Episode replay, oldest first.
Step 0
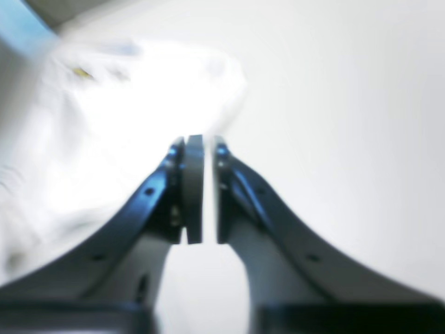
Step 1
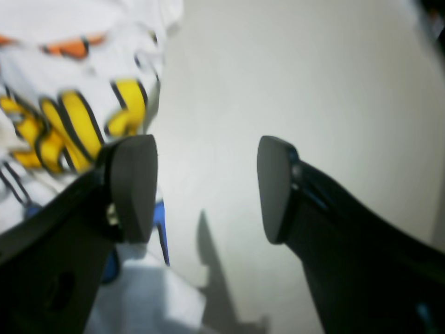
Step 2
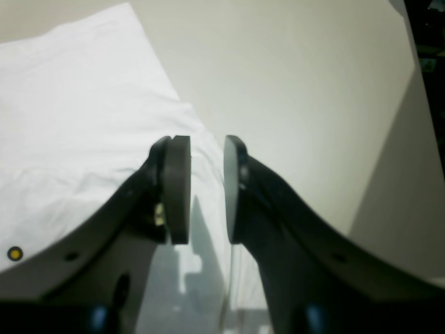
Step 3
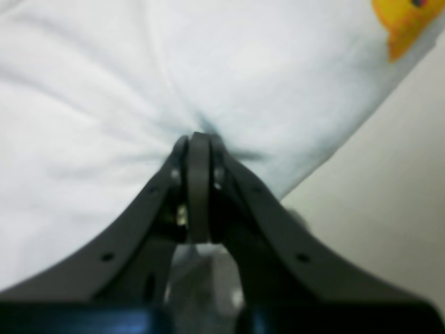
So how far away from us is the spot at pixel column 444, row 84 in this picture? From where the picture was taken, the spot at pixel column 444, row 84 is about 4.4 inches away.
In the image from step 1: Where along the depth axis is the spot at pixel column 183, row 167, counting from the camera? Relative to the camera, the spot at pixel column 183, row 167 sits at a depth of 9.7 inches.
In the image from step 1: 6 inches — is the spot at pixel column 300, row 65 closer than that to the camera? No.
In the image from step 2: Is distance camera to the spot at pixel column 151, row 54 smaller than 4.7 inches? No.
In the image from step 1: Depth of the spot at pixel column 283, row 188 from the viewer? The image puts the spot at pixel column 283, row 188 at a depth of 3.4 inches.
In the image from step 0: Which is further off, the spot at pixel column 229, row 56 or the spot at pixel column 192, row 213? For the spot at pixel column 229, row 56 versus the spot at pixel column 192, row 213, the deeper object is the spot at pixel column 229, row 56.
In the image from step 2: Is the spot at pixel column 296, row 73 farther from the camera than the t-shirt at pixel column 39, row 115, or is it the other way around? From the camera's viewpoint, the farther of the spot at pixel column 296, row 73 and the t-shirt at pixel column 39, row 115 is the spot at pixel column 296, row 73.
